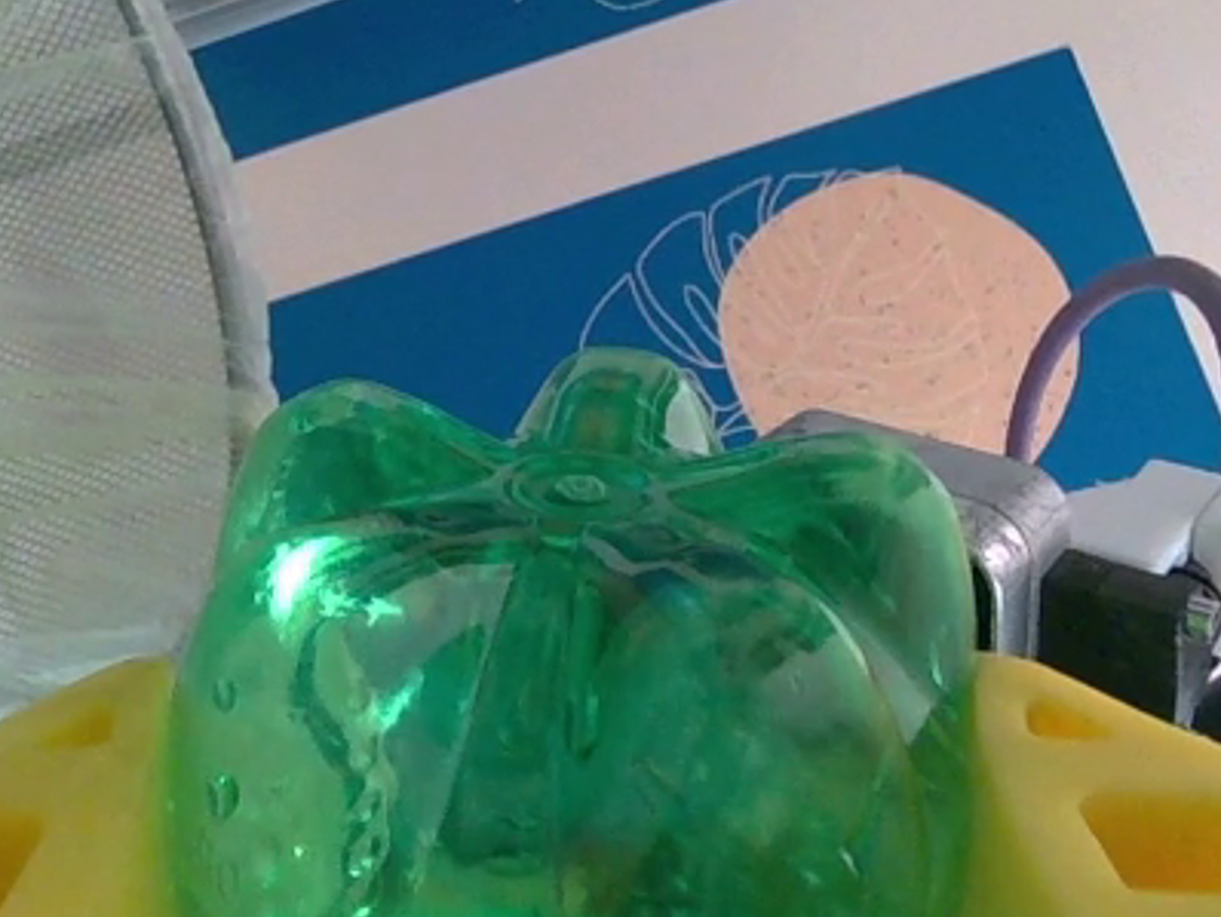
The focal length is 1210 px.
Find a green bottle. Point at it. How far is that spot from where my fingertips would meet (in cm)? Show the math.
Where the fingertips would meet: pixel (570, 741), depth ≈ 9.4 cm
Green bottle: pixel (572, 725), depth ≈ 7.5 cm
Forward = object depth − fingertip depth = 7.5 − 9.4 = -1.9 cm
Right of the fingertips ≈ 0.0 cm
Down from the fingertips ≈ -0.8 cm
Total distance = √(forward² + right² + down²) = √((-1.9)² + 0.0² + (-0.8)²) = 2.1 cm
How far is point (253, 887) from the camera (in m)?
0.075
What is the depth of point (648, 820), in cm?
7.4
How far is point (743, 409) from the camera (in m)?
0.818
